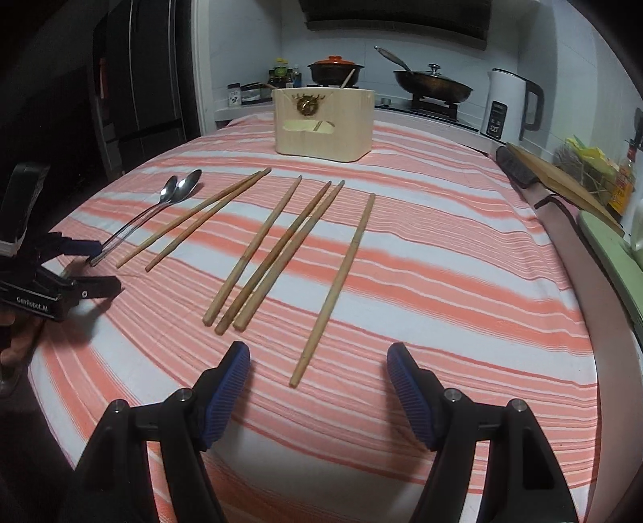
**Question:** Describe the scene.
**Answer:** A robot gripper faces a table in a kitchen, with loose chopsticks and two spoons lying on the cloth. A cream-coloured holder stands at the far end of the table. Behind it are cookware on a stove, a white electric kettle and other kitchen items.

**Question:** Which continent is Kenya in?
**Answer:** Africa

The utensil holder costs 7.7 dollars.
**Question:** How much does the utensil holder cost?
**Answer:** The utensil holder costs 7.7 dollars.

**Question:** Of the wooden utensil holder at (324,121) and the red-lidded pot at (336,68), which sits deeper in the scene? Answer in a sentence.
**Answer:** The red-lidded pot is further away.

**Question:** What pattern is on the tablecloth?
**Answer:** Coral and white stripes

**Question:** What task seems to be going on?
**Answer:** Sorting chopsticks and spoons

